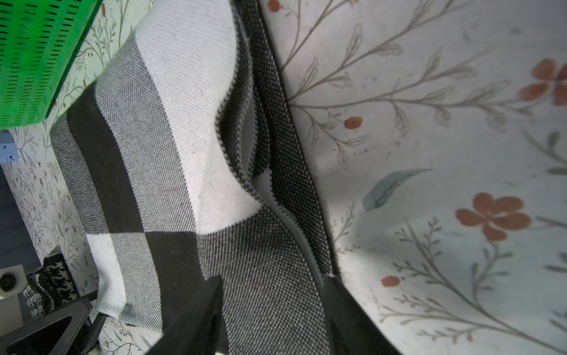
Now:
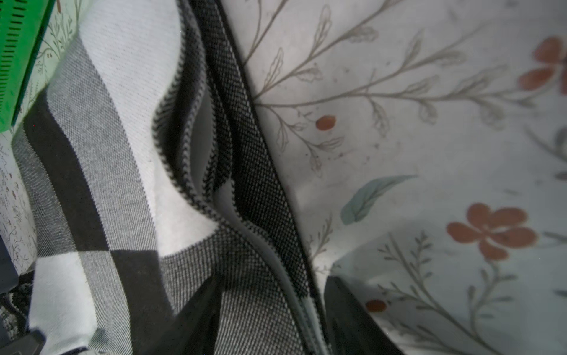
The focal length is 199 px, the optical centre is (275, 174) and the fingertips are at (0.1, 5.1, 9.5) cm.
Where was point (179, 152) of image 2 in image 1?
[232, 144]
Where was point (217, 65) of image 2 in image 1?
[257, 71]
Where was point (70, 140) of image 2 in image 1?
[113, 132]
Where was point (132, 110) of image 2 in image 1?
[178, 107]
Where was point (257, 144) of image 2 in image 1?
[290, 139]
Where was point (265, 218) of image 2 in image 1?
[294, 205]
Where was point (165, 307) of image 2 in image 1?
[197, 283]
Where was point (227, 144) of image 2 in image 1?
[265, 139]
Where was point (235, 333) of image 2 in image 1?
[263, 303]
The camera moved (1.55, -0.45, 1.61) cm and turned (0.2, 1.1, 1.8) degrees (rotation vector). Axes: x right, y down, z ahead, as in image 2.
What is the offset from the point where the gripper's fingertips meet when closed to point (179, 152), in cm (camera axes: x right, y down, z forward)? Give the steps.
Same point in image 1: (232, 144)
Lens distortion: small
Without the rotation = (232, 144) rotated by (-0.2, -1.1, -1.8) degrees = (227, 146)
Disparity in x = 227 - 179 = 48 px
Pixels from centre = 227 - 275 = -48 px
Depth = (focal length · move right - pixels from centre · move ahead) / disparity = (199 · 1.55 - (-48) · 1.61) / 48 = (308.45 - (-77.28)) / 48 = 385.73 / 48 = 8.0 cm
Right of the camera = (x - centre x) · depth / focal length = (179 - 275) · 8.0 / 199 = -3.9 cm
Down from the camera = (y - centre y) · depth / focal length = (152 - 174) · 8.0 / 199 = -0.9 cm
Offset = (right, down, depth) - fingertips = (-3.9, -0.9, 8.0) - (0.1, 5.1, 9.5) = (-4.0, -6.0, -1.5) cm
Would closing now pinch that exact spot? no
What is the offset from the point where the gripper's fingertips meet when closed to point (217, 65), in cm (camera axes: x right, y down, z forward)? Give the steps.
Same point in image 1: (257, 71)
Lens distortion: small
Without the rotation = (257, 71) rotated by (-0.2, -1.1, -1.8) degrees = (250, 72)
Disparity in x = 250 - 217 = 33 px
Pixels from centre = 250 - 275 = -25 px
Depth = (focal length · move right - pixels from centre · move ahead) / disparity = (199 · 1.55 - (-25) · 1.61) / 33 = (308.45 - (-40.25)) / 33 = 348.7 / 33 = 10.6 cm
Right of the camera ≈ -3.1 cm
Down from the camera ≈ -5.4 cm
Offset = (right, down, depth) - fingertips = (-3.1, -5.4, 10.6) - (0.1, 5.1, 9.5) = (-3.2, -10.5, 1.1) cm
Would closing now pinch that exact spot? no
